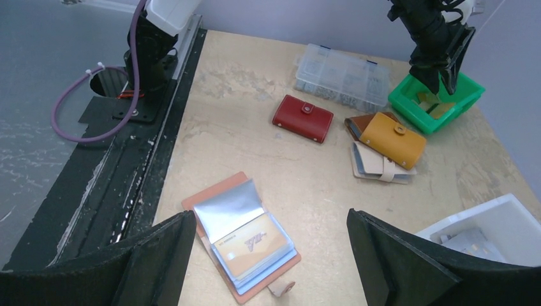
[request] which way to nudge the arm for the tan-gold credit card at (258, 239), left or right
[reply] Left
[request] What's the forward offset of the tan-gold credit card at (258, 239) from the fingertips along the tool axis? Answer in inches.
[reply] 4.7 in
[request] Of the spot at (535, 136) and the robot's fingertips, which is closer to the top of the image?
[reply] The spot at (535, 136)
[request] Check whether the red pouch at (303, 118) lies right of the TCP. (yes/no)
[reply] Yes
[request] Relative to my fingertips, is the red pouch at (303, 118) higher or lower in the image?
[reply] Higher
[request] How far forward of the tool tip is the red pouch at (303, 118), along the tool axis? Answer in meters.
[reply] 0.357 m
